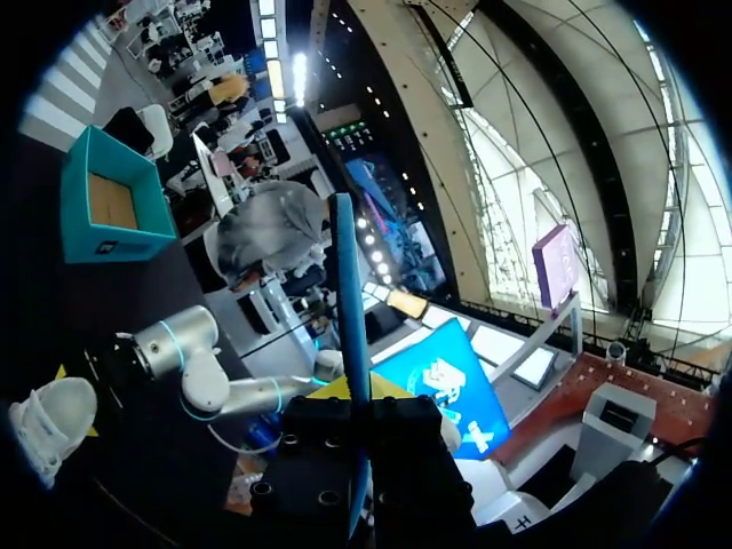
[request] What depth does the camera see pixel (252, 160) at? Reply in plain English.
[reply] Pixel (252, 160) sits about 2.85 meters away.
[request] Tell me the distance from the viewpoint to pixel (307, 177). Reply in plain English.
[reply] Looks like 5.53 meters.
[request] Depth to pixel (503, 376), please. Reply in plain English.
[reply] 1.64 meters or so.
[request] What distance is there between pixel (487, 246) and pixel (252, 160)? Reply in plain English.
[reply] Just about 5.45 meters.
